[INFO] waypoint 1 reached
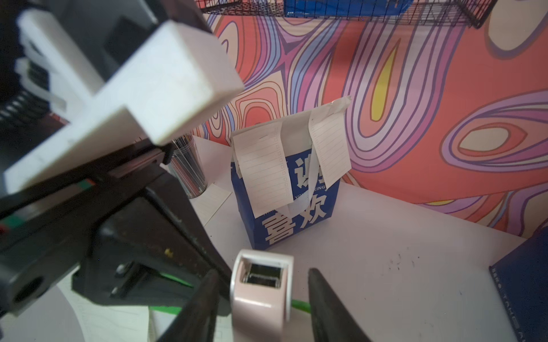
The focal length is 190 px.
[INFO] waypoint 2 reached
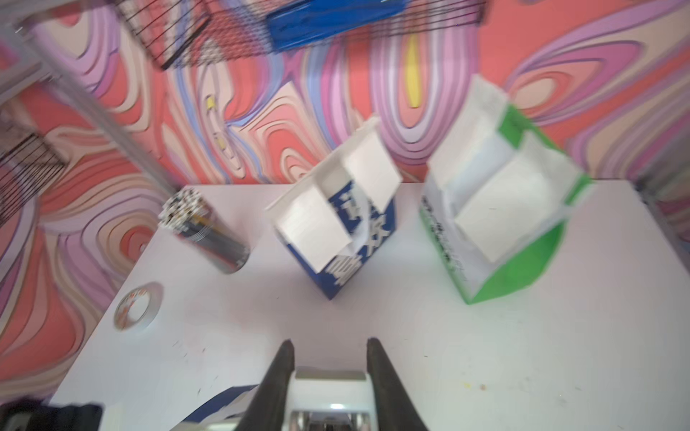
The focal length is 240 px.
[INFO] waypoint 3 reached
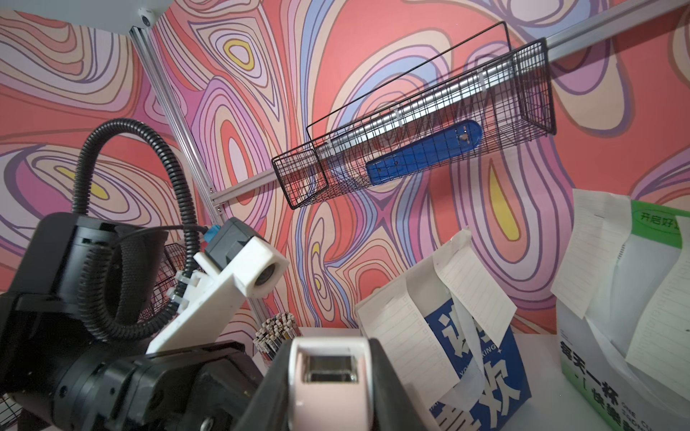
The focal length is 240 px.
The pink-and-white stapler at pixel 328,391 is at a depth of 81 millimeters.
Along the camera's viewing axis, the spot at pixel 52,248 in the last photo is 159 millimeters out.
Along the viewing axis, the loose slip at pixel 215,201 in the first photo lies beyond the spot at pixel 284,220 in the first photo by 131 millimeters.
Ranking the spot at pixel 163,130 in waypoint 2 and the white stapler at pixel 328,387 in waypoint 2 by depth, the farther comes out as the spot at pixel 163,130 in waypoint 2.
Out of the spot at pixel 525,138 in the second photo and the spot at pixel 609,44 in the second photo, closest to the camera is the spot at pixel 525,138 in the second photo.
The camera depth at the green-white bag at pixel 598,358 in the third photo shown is 291 millimeters.
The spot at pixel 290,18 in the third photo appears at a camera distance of 524 millimeters.
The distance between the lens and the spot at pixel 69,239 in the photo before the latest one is 561 millimeters.
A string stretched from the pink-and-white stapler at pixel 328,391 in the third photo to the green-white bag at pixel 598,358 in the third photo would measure 398 millimeters.
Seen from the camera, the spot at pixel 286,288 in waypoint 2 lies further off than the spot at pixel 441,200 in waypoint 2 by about 103 millimeters.
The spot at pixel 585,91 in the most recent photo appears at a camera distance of 356 millimeters.
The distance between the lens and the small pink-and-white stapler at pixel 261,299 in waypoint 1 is 96 millimeters.
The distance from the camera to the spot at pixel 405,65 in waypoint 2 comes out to 430 millimeters.
